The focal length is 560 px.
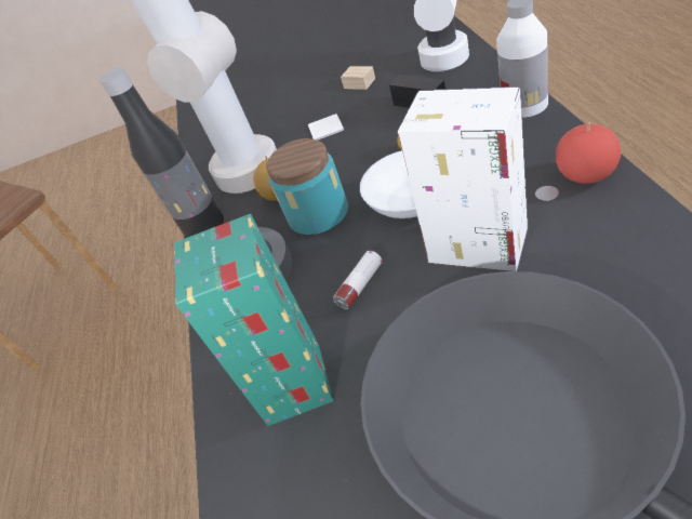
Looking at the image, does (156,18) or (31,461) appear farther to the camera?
(31,461)

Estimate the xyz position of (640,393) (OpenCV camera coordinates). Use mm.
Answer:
(231, 105, 437)

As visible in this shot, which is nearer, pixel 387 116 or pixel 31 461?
pixel 387 116

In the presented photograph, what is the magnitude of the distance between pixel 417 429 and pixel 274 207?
390 mm

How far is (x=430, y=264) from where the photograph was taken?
60.9 centimetres

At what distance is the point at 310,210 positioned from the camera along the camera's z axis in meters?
0.660

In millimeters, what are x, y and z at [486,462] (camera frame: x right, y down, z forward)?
(111, 161, 442)

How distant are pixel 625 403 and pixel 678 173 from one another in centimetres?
159.2

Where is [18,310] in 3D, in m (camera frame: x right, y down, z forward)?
(-1.279, 0.201, 2.176)

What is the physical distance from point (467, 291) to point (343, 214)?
0.222 metres

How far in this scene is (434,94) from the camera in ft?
1.699

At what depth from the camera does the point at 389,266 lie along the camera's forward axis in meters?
0.624

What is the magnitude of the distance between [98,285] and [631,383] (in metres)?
2.073

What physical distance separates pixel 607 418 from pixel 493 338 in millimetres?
117

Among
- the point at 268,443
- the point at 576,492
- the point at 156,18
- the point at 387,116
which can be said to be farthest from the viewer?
the point at 387,116

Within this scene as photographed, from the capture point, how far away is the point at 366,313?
586mm

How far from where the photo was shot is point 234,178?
78.0 cm

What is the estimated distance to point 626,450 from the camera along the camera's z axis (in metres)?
0.421

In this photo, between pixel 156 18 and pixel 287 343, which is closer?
pixel 287 343

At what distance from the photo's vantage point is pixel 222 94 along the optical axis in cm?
72.1

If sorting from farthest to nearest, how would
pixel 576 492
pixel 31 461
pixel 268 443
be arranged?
pixel 31 461, pixel 268 443, pixel 576 492

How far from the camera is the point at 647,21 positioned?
2405 mm

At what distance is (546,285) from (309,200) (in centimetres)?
28.4
